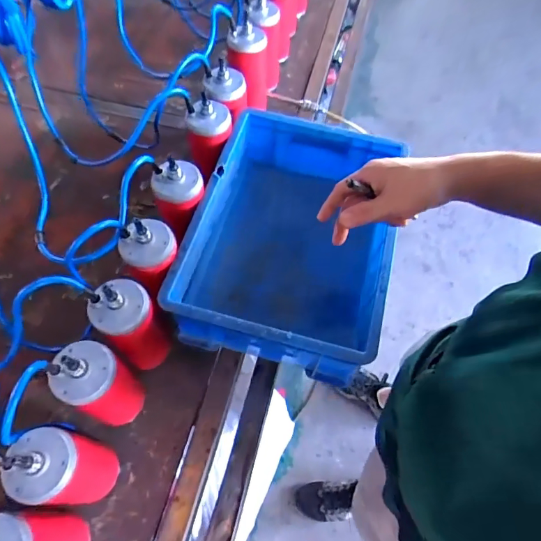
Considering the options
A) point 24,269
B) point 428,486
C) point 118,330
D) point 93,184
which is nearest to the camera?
point 428,486

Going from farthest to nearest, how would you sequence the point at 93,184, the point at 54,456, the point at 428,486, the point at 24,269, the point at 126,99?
the point at 126,99 > the point at 93,184 > the point at 24,269 > the point at 54,456 > the point at 428,486

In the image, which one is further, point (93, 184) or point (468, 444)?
point (93, 184)

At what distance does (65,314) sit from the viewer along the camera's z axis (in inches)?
29.63

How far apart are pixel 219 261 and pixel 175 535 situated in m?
0.386

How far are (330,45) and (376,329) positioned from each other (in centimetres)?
82.8

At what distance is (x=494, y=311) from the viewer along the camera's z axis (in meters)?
0.386

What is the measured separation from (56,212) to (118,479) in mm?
492

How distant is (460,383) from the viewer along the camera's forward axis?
1.156ft

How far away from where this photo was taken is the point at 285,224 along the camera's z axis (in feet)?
2.548

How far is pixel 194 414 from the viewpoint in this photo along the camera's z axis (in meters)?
0.655

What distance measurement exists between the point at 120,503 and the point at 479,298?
1449 mm

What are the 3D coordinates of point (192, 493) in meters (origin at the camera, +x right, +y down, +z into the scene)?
(-0.108, 0.306, 0.594)

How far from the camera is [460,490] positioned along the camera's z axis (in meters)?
0.318

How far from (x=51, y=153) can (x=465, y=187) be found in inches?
30.58

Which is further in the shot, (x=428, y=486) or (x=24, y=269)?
(x=24, y=269)

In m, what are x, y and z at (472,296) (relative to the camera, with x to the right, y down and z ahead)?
(0.757, 0.098, 1.623)

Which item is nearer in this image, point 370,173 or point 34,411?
point 370,173

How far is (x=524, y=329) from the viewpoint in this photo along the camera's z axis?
0.322m

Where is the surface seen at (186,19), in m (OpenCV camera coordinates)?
(-0.200, -0.597, 1.030)

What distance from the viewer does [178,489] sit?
59.6 centimetres

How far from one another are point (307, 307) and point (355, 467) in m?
0.812

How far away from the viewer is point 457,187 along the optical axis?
0.490 metres
